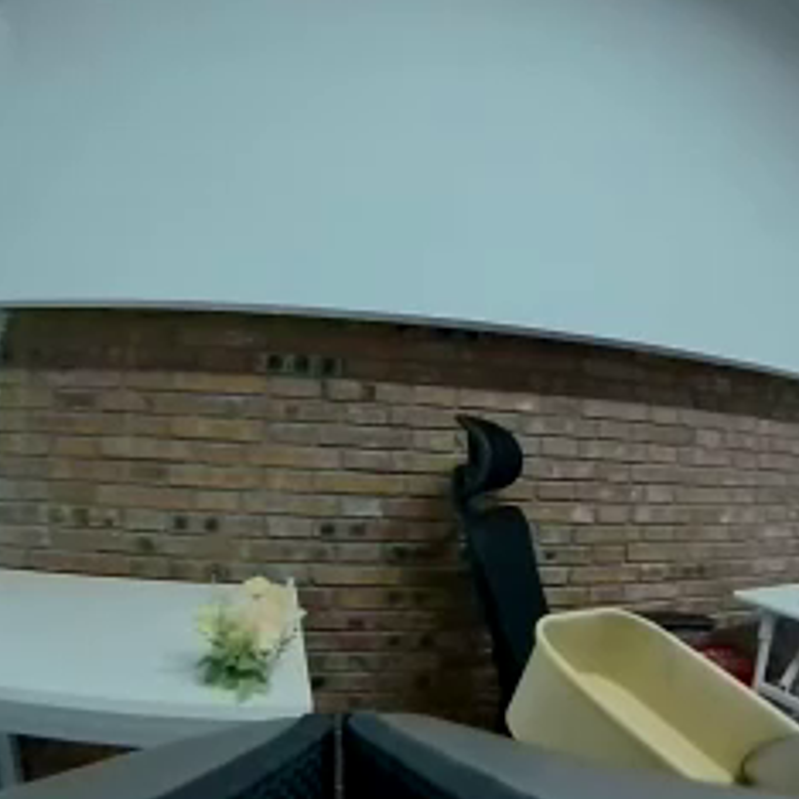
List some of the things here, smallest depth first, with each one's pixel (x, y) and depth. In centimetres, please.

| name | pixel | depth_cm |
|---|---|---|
| yellow plastic bin | [612, 688] | 25.4 |
| flower bouquet | [244, 629] | 72.3 |
| black office chair | [500, 548] | 110.2 |

